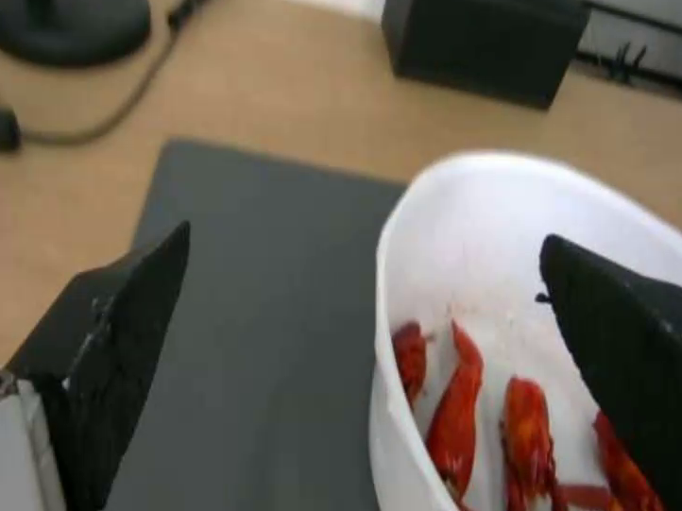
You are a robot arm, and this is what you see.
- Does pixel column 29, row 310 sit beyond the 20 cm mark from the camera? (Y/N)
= Y
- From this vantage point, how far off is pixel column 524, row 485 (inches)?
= 10.3
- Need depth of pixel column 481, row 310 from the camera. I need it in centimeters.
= 33.4
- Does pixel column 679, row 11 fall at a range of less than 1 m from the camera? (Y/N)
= N
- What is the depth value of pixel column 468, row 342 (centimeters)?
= 31.4
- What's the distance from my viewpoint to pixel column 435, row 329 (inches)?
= 12.7
